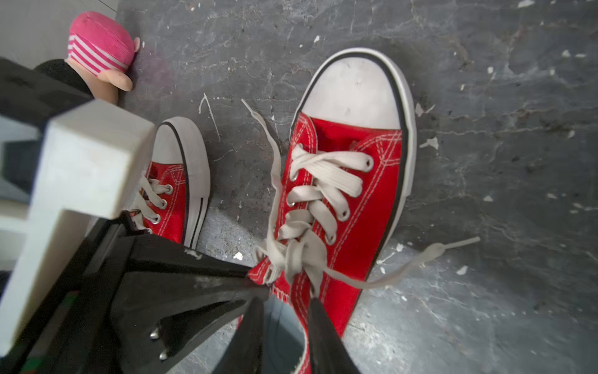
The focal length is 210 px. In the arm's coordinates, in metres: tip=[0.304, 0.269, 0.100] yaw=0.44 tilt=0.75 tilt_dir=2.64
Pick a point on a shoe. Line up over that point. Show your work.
Shoe: pixel (175, 182)
Where the gripper would land: (303, 296)
Offset right in the image ~ -0.163 m
Offset up in the image ~ 0.069 m
Image right, in the arm's axes = (cos(yaw), sin(yaw)) = (cos(0.44), sin(0.44)) = (0.905, 0.426)
Image up, in the arm's axes = (-sin(yaw), cos(yaw)) = (-0.426, 0.905)
Move = offset right * image right + offset up * image up = -0.163 * (0.905, 0.426) + 0.069 * (-0.426, 0.905) = (-0.177, -0.007) m
New position = tip + move = (0.304, 0.269) + (-0.177, -0.007) = (0.127, 0.262) m
Distance to move = sqrt((-0.177)**2 + (-0.007)**2) = 0.177 m
Lined up before moving (within 0.02 m)? 0.177 >= 0.02, so no
